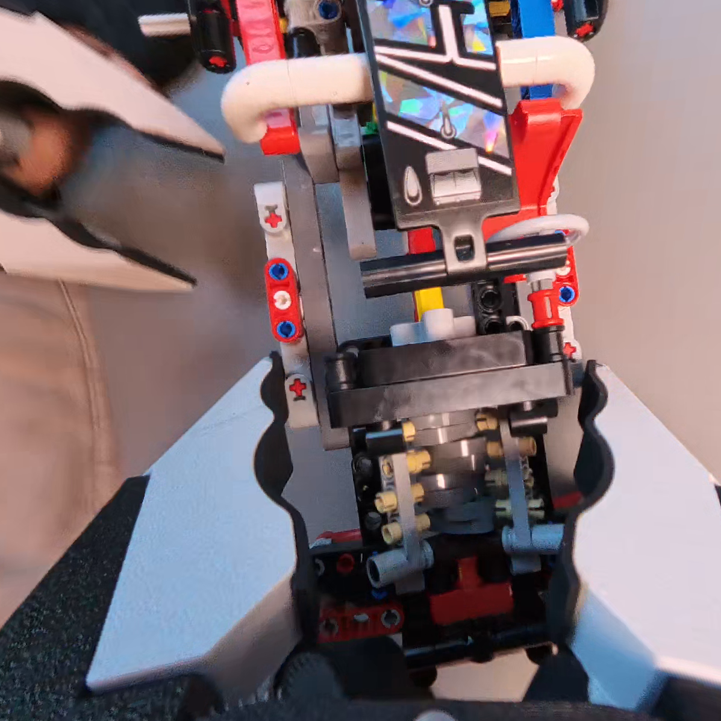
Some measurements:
Operator: Estimate how far from the lens the spot at 100,201 is. Measure in centimetres. Round it. Tell me briefly.
Robot: Looks like 33 cm.
Operator: From the camera's viewpoint, is the spot at 65,582 closer in than the spot at 267,420?
Robot: yes
Operator: which is nearer, the spot at 397,665 or the spot at 279,520
Tell me briefly.
Robot: Closer: the spot at 279,520
Operator: Please determine how far apart the spot at 100,201 and the spot at 65,582 are. Measure in centimetres. Round it. Tell me briefly.
Robot: Just about 30 cm.
Operator: Straight-line distance, the spot at 511,46 to the spot at 397,665 (centimetres)? Round it. Answer in a sentence.
Robot: I get 15 cm.
